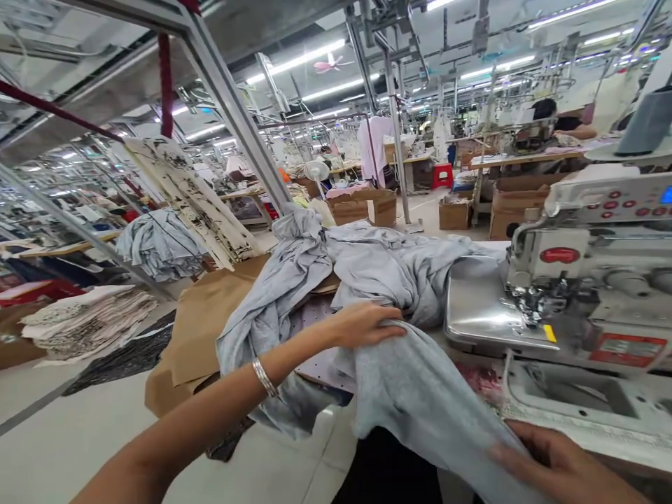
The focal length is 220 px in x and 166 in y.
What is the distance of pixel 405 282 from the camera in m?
0.374

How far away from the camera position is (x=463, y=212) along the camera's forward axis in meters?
1.957

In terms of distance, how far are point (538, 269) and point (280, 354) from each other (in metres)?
0.334

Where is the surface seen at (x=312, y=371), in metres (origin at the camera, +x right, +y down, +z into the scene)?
(-0.038, 0.264, 0.372)

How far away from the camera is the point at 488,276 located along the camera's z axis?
1.138ft

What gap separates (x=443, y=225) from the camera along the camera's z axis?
2.122 metres

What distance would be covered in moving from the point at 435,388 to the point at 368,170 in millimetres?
3344

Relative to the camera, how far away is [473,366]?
1.037ft

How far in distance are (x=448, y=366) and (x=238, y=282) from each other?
1.956ft

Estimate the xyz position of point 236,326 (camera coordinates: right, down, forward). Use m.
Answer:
(-0.174, 0.176, 0.411)

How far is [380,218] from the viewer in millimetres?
2126

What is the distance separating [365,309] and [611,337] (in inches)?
11.27

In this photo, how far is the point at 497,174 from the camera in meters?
1.739

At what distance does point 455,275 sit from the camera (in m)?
0.368

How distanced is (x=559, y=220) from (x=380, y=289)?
0.256m

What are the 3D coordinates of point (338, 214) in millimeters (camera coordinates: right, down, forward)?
(37, -492, 2189)

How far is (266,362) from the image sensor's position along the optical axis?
274 mm

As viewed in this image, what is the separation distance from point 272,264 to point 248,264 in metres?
0.181
